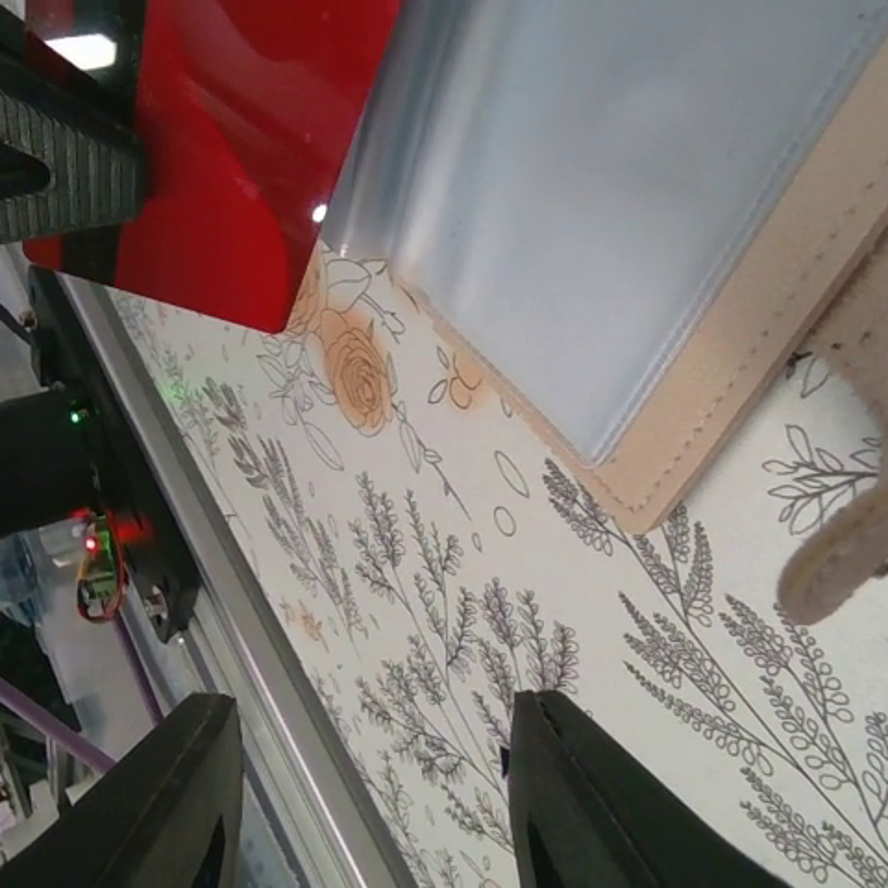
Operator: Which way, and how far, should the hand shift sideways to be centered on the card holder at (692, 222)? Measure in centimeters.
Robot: right by 4.1
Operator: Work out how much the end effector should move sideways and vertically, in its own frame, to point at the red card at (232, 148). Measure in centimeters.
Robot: left by 2.7, then up by 6.0
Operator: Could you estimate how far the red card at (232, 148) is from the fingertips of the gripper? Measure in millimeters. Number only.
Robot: 97
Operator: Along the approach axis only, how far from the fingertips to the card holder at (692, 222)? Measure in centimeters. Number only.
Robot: 4.0
